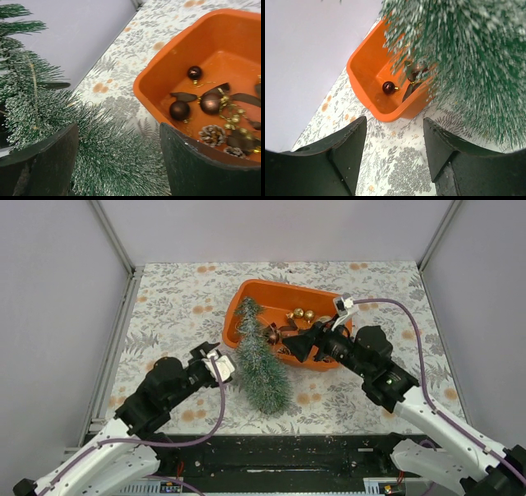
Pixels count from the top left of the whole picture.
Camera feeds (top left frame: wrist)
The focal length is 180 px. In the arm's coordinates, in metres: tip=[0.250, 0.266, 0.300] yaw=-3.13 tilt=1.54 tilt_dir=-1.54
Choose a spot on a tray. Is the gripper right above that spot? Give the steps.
Tray: at (163, 54)
Where the gripper would land: (194, 190)
Error right in the image: about 0.025 m (as if seen from straight overhead; perspective puts the point's pixel left of the landing spot)
Error up in the image: about 0.275 m
Image right, in the arm's axes = (cos(yaw), sin(yaw)) = (cos(-3.13), sin(-3.13)) = (-1.000, -0.012)
Image up, in the arm's axes = (-sin(yaw), cos(yaw)) = (0.012, -1.000)
Move = error right * image right + error up * image up = 0.025 * (-1.000, -0.012) + 0.275 * (0.012, -1.000) = (-0.022, -0.275) m
Goal = tip + move = (0.250, 0.266) + (-0.022, -0.275) = (0.228, -0.009) m
Distance to move = sqrt((-0.022)^2 + (-0.275)^2) = 0.276 m
Lined up (within 0.02 m)? 0.276 >= 0.02, so no
